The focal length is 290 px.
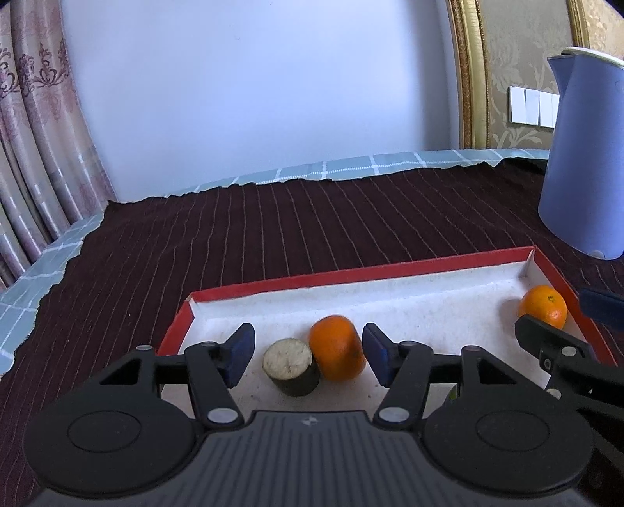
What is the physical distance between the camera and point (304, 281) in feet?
0.754

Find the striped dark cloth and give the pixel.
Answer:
[273,234]

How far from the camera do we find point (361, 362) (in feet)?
0.564

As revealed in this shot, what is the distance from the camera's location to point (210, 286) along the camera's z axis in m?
0.298

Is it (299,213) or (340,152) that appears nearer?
(299,213)

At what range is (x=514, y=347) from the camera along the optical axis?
0.170 meters

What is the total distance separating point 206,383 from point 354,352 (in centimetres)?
11.3

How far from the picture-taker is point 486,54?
426mm

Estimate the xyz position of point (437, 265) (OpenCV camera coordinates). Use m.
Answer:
(0.102, 0.005, 0.217)

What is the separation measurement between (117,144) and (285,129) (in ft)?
2.080

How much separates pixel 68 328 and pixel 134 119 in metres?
0.791

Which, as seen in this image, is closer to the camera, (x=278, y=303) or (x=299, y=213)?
(x=278, y=303)

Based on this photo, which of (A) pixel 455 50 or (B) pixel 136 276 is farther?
(A) pixel 455 50

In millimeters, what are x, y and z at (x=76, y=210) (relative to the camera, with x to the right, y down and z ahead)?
(-873, -185, 825)

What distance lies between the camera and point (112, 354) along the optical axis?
0.235m

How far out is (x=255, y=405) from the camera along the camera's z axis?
7.15 inches

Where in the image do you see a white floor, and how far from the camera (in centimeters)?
[416,305], 22.4 centimeters

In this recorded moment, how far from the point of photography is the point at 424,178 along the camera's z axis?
1.342ft

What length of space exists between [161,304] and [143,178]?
2.731 ft
